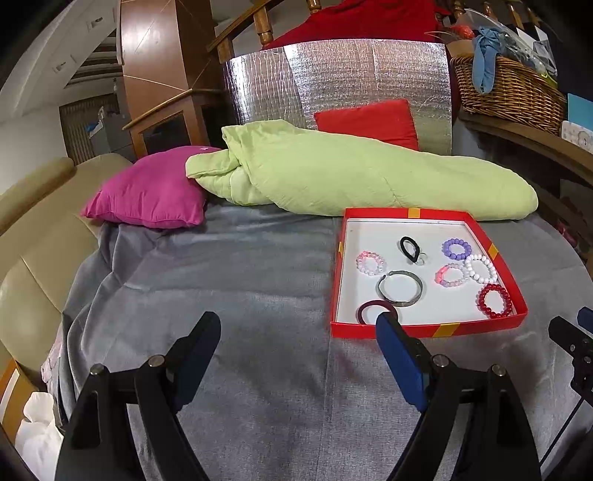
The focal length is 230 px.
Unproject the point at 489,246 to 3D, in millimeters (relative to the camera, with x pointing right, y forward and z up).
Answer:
(327, 283, 13)

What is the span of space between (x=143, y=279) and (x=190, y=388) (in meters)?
0.470

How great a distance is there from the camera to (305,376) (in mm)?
219

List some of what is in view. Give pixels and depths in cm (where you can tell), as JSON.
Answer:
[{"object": "pink cushion", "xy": [148, 192], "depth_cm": 49.0}, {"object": "red bead bracelet", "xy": [495, 300]}, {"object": "beige sofa", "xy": [30, 237]}, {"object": "metal bangle", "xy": [400, 289]}, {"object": "red cushion", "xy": [367, 120], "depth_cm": 77.6}, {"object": "shallow red tray", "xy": [432, 302], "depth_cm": 25.4}]

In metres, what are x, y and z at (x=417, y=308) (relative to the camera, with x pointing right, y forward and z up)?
(0.153, 0.253, -0.069)

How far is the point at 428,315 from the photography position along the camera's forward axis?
0.241m

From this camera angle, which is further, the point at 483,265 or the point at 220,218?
the point at 220,218

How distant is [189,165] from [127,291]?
1.097 ft

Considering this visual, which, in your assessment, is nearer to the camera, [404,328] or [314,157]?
[404,328]

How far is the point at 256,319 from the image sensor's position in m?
0.296

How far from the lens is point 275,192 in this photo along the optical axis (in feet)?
1.478

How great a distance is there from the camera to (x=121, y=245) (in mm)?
473

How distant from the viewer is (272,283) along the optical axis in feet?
1.152

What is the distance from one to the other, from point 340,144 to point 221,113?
2.555 feet

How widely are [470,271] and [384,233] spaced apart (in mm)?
171

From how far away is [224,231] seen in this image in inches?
21.24

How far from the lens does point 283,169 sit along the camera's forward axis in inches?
16.96

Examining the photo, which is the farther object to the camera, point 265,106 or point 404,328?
point 265,106
